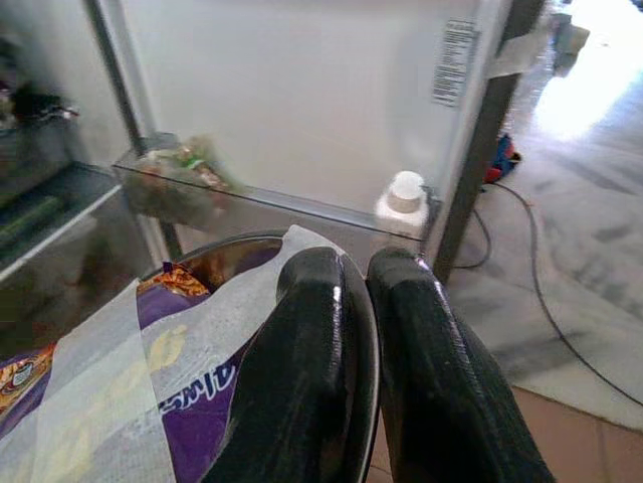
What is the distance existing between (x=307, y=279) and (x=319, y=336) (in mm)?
15

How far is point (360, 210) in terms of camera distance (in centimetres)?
61.2

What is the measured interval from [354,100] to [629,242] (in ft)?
3.56

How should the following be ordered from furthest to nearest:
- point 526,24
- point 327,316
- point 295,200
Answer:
point 295,200 → point 526,24 → point 327,316

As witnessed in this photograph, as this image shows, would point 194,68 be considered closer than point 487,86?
No

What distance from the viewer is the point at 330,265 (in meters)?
0.08

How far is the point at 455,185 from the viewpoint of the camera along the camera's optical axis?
522 millimetres

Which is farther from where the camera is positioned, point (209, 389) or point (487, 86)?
point (487, 86)

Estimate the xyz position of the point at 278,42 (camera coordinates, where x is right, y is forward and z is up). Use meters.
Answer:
(-0.052, 0.498, 0.235)

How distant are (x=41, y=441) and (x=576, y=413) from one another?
971mm

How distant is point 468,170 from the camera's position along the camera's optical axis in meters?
0.50

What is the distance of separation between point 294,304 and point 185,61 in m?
0.58

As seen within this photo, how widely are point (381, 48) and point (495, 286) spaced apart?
0.75m

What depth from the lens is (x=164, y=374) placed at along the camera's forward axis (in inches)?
4.49

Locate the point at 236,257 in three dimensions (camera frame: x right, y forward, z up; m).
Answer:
(-0.034, 0.162, -0.008)

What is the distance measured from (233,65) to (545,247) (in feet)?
3.23

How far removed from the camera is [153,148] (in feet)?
2.08

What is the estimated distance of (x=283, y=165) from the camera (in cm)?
60.9

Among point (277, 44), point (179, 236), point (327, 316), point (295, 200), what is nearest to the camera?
point (327, 316)

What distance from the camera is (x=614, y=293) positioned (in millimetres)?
1025

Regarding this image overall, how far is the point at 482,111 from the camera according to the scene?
0.46 metres

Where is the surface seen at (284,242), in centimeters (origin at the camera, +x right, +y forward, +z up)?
(-1.2, 13.9, -0.2)

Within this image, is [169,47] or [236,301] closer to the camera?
[236,301]
